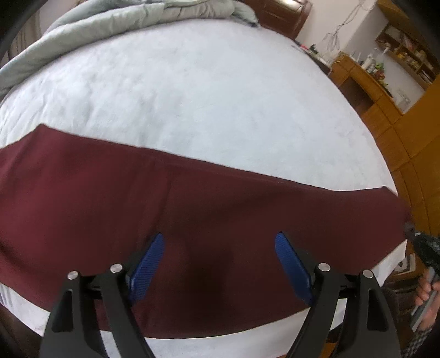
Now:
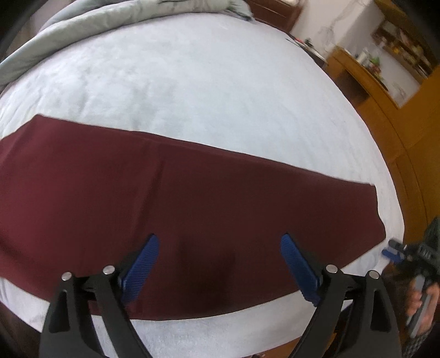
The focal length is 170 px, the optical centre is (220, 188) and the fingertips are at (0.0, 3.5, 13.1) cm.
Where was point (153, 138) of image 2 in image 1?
[161, 156]
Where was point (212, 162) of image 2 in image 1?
[221, 181]
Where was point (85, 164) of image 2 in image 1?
[92, 179]
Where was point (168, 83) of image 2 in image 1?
[176, 95]
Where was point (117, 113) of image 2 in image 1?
[123, 126]
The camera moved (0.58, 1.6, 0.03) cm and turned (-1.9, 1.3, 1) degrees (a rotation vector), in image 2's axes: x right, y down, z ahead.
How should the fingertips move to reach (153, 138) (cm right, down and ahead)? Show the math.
Same point in image 1: (161, 156)
Lens distortion: too large to triangulate
Estimated depth ≈ 18.9 cm
Right of the camera ≈ -8.0 cm
Down from the camera ≈ -6.1 cm
From the fingertips = (right, down, depth) − fingertips = (-8.0, -6.1, 18.9) − (0.0, 3.5, 13.1) = (-8.0, -9.6, 5.8) cm
Between the fingers? no
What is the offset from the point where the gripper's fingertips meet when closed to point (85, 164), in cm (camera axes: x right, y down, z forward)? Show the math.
Same point in image 1: (92, 179)
Lens distortion: too large to triangulate
Estimated depth ≈ 14.7 cm
Right of the camera ≈ -15.3 cm
Down from the camera ≈ -2.7 cm
From the fingertips = (right, down, depth) − fingertips = (-15.3, -2.7, 14.7) − (0.0, 3.5, 13.1) = (-15.3, -6.2, 1.6) cm
Between the fingers? no
